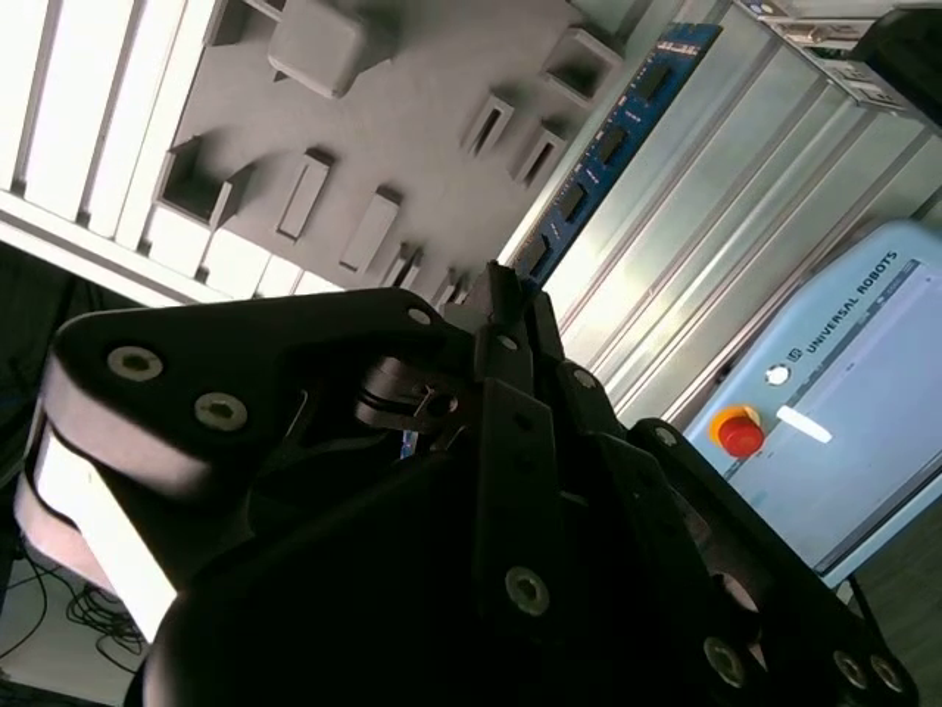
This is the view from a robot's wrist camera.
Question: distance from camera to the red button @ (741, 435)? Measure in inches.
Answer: Close to 16.0 in.

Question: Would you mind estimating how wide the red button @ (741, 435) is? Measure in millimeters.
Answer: Best guess: 29 mm.

